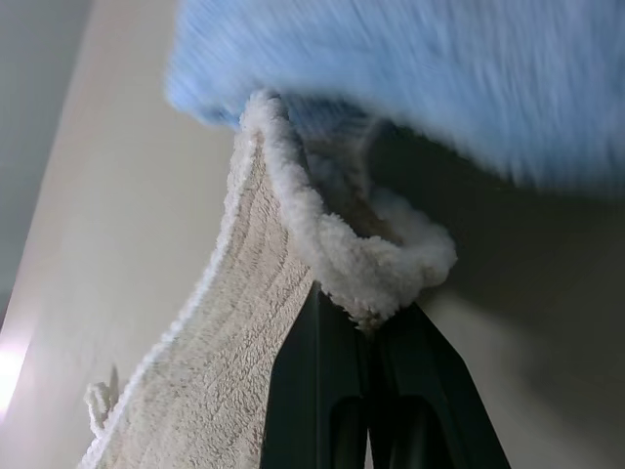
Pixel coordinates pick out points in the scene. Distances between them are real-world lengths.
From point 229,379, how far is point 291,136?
73 mm

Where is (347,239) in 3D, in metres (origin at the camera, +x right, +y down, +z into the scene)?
(0.007, 0.001, 0.067)

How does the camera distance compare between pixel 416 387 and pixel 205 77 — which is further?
pixel 205 77

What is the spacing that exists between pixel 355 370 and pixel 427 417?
13 millimetres

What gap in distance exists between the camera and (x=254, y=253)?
11.3cm

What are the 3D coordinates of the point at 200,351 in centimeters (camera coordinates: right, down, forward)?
(-3.5, 3.8, 12.4)

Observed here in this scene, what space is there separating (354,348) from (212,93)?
0.087m

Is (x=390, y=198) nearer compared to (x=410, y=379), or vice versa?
(x=410, y=379)

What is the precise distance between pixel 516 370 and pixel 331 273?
0.180ft

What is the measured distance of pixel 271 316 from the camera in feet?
0.350

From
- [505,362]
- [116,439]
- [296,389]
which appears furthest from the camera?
[116,439]

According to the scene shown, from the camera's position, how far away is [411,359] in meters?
0.064

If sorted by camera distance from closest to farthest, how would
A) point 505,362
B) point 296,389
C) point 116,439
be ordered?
point 296,389 < point 505,362 < point 116,439

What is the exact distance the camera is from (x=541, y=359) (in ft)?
0.285

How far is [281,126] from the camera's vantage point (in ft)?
0.296

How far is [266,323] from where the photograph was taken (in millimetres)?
108

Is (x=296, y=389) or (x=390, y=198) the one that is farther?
(x=390, y=198)

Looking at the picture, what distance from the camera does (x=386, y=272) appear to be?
6.8 centimetres

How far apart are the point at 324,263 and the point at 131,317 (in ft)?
0.705

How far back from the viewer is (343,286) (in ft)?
0.219

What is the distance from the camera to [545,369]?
0.086 meters

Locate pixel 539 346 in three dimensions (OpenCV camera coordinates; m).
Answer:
(0.053, 0.026, 0.087)

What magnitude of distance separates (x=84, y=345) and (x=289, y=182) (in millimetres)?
307
